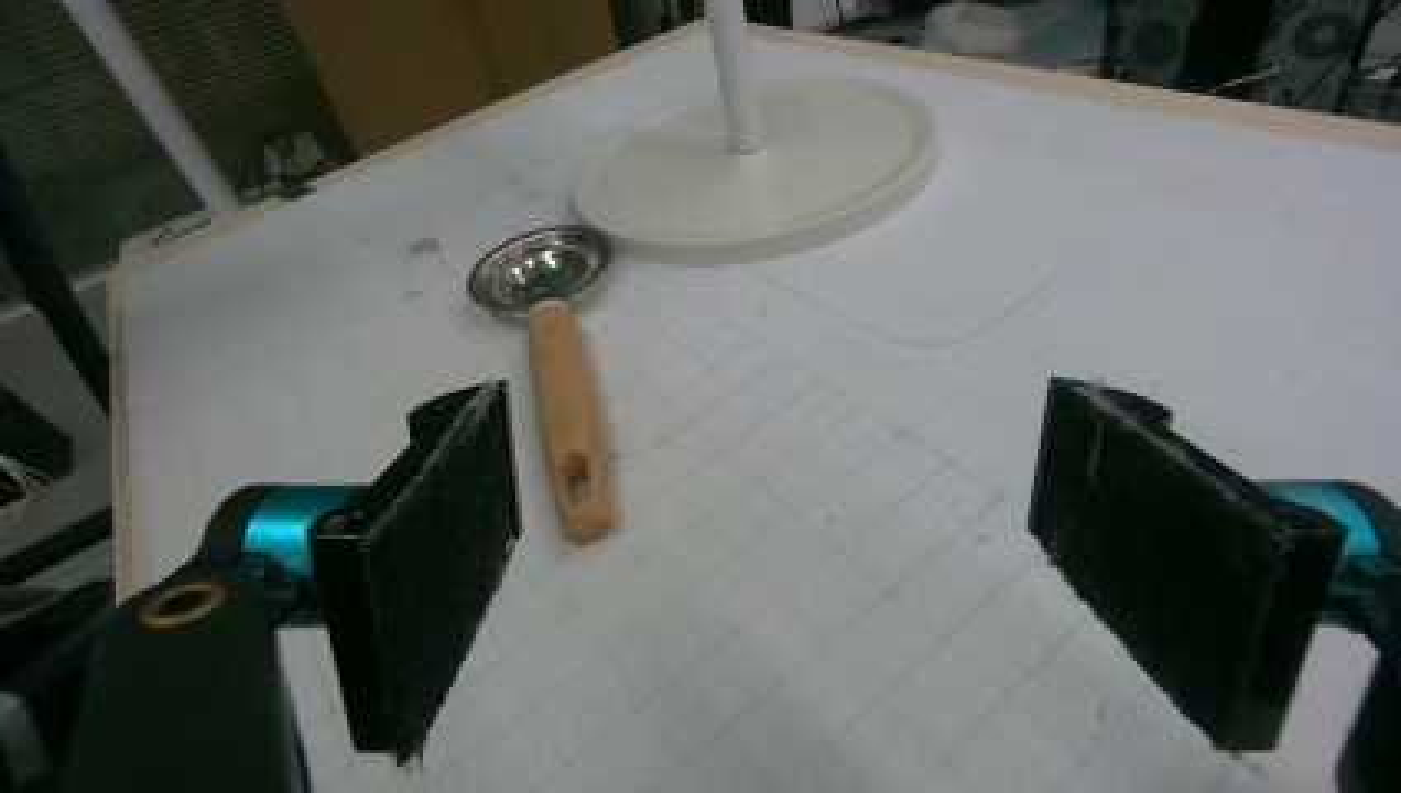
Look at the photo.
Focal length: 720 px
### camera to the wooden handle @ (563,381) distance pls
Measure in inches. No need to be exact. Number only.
11

